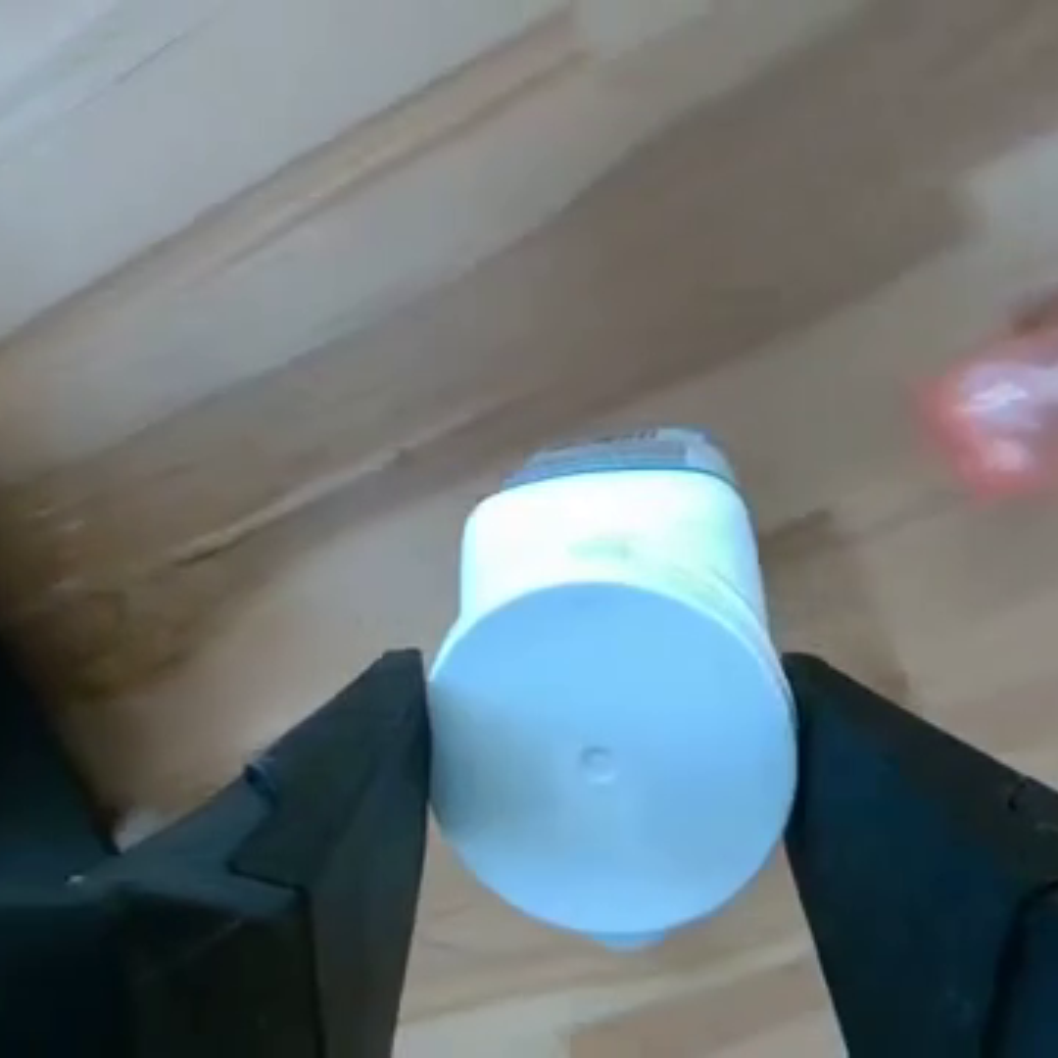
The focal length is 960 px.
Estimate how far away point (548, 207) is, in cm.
17.6
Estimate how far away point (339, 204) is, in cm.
18.1
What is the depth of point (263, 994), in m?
0.05
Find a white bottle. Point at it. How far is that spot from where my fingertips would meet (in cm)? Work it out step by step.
Where the fingertips would meet: pixel (618, 704), depth ≈ 11.0 cm
White bottle: pixel (609, 721), depth ≈ 9.1 cm
Forward = object depth - fingertip depth = 9.1 - 11.0 = -1.9 cm
Right of the fingertips ≈ -0.2 cm
Down from the fingertips ≈ -0.1 cm
Straight-line distance = sqrt(forward^2 + right^2 + down^2) = sqrt((-1.9)^2 + (-0.2)^2 + (-0.1)^2) = 1.9 cm
